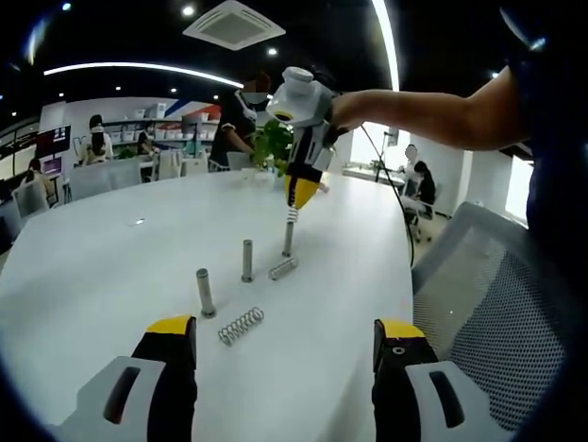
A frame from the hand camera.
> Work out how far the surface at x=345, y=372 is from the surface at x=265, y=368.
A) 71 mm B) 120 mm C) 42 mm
A) 71 mm
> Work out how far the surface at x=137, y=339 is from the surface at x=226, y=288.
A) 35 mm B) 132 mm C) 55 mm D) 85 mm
B) 132 mm
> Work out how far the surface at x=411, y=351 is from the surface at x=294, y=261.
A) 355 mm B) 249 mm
B) 249 mm
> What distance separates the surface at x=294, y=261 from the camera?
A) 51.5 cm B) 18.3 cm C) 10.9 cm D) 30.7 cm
D) 30.7 cm
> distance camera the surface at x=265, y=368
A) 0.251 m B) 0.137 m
B) 0.137 m
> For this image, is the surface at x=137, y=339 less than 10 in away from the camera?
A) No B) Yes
B) Yes
